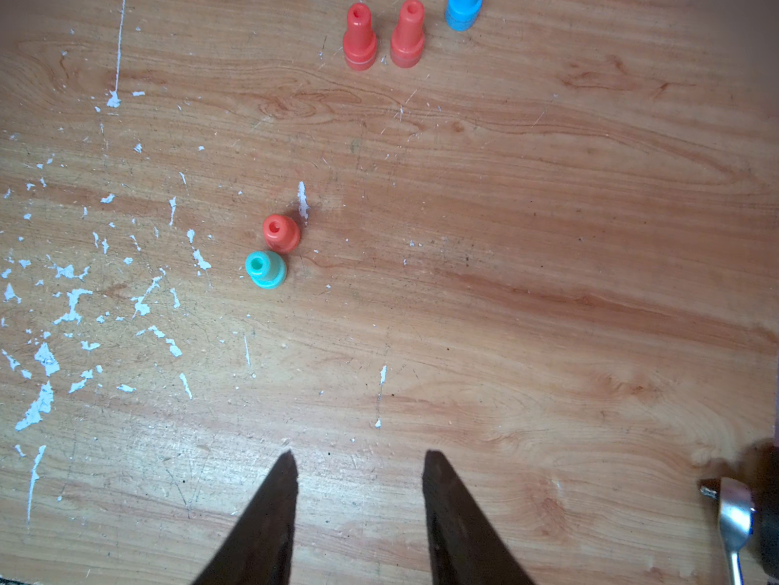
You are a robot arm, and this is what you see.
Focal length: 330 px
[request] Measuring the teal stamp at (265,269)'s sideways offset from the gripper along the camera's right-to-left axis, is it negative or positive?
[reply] Positive
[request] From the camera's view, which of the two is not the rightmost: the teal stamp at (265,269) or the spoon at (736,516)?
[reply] The teal stamp
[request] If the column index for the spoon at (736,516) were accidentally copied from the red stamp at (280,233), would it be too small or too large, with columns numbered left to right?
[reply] Too small
